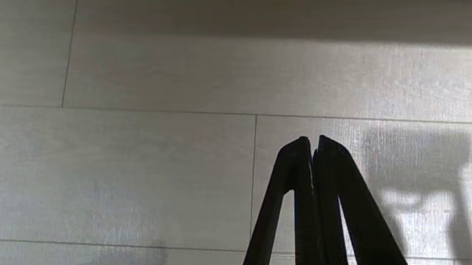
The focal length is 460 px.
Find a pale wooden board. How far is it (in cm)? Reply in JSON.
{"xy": [112, 177], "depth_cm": 64.1}
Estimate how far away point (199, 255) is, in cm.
62.0
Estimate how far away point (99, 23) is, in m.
0.684
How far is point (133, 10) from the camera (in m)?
0.688
